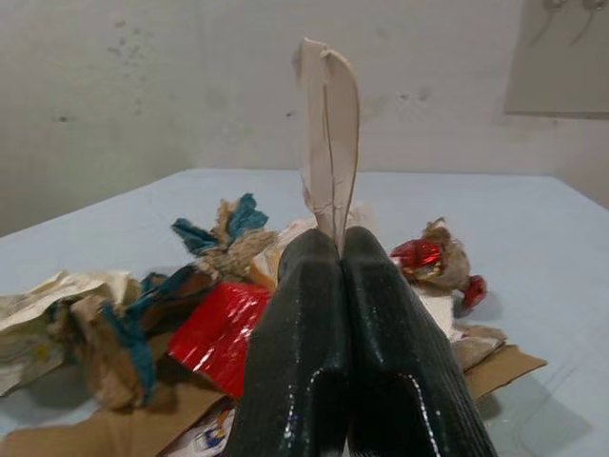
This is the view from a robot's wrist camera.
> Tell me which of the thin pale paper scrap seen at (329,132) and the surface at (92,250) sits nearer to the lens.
The thin pale paper scrap seen at (329,132).
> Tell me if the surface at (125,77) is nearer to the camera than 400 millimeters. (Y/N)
N.
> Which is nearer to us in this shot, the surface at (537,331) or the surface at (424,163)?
The surface at (537,331).
